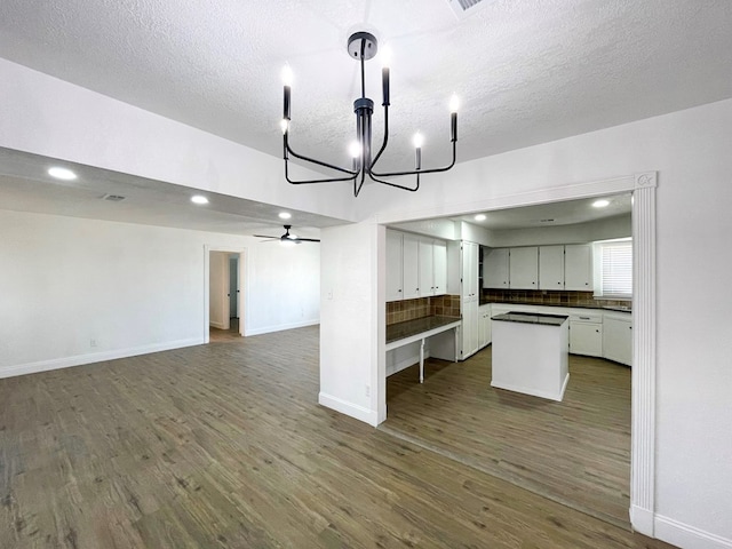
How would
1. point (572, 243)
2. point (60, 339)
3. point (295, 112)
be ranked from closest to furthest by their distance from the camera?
point (295, 112), point (60, 339), point (572, 243)

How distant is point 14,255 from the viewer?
464 centimetres

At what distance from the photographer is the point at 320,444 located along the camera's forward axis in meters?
2.80

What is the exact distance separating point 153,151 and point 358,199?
194cm

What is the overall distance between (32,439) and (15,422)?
63 centimetres

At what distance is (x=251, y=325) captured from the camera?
7.68 m

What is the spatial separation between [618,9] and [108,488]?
3.99m

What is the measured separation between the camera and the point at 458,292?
18.2 ft

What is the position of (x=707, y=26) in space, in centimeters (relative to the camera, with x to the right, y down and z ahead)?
(134, -97, 118)

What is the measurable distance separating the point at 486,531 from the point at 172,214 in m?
5.52

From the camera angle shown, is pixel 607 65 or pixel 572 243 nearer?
pixel 607 65

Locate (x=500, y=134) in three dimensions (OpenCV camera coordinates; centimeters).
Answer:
(94, -98, 209)

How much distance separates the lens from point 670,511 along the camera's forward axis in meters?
1.81

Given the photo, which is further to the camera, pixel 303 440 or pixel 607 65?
pixel 303 440

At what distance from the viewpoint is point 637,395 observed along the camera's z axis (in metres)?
1.89

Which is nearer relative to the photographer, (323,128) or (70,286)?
(323,128)

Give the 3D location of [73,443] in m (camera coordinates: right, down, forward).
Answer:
(-2.73, 1.57, 2.80)

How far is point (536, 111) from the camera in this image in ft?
5.92

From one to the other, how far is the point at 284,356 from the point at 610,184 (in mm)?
5469

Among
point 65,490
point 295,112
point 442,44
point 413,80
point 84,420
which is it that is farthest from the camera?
point 84,420

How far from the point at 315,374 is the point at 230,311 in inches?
246

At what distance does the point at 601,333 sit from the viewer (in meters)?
5.59

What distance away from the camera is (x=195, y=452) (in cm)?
268
